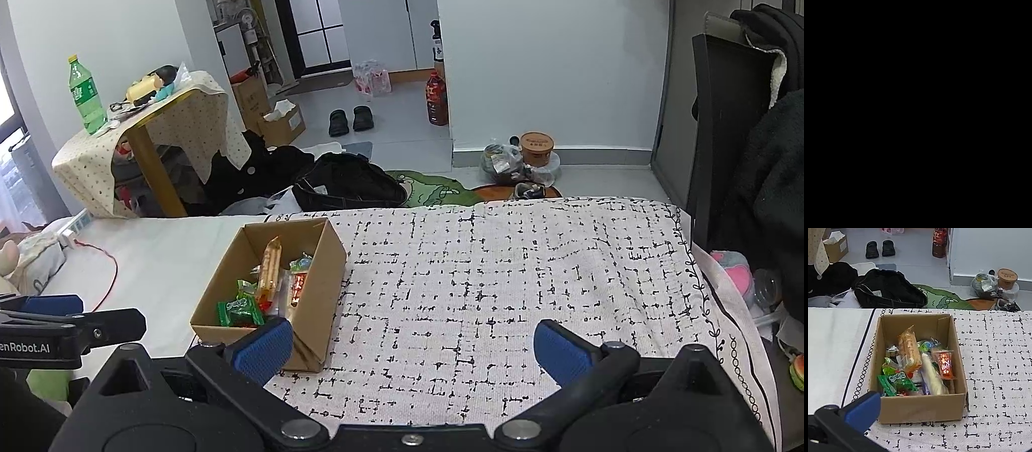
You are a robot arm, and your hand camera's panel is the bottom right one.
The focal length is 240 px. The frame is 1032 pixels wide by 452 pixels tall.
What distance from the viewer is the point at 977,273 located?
155.9cm

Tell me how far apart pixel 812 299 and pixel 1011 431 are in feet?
4.33

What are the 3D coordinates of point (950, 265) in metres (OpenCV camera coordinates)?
(0.212, -0.547, 1.661)

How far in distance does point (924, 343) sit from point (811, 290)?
1.16m

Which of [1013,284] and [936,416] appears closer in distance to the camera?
[936,416]

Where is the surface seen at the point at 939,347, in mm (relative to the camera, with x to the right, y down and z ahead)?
(39, 15, 483)

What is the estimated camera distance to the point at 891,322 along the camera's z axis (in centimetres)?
49.2

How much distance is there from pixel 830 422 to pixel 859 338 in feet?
1.66

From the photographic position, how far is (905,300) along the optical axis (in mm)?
1258

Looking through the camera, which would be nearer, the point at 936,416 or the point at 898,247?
the point at 936,416

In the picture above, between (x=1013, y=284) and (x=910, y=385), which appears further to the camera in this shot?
(x=1013, y=284)

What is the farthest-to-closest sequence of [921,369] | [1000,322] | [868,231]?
[868,231] → [1000,322] → [921,369]

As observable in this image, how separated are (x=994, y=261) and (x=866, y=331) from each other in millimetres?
1198

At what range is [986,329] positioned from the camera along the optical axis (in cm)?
58.9

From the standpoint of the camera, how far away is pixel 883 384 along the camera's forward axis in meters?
0.39

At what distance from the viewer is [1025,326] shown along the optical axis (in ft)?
1.91

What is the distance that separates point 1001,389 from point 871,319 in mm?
374

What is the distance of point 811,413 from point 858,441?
0.42 meters

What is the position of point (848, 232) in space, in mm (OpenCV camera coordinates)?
(-854, -1202, 2426)

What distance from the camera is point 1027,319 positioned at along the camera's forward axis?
1.979ft

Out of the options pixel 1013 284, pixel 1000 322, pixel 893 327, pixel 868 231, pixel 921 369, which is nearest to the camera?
pixel 921 369

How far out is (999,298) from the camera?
1.41 m

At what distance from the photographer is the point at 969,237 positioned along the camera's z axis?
1.38 meters
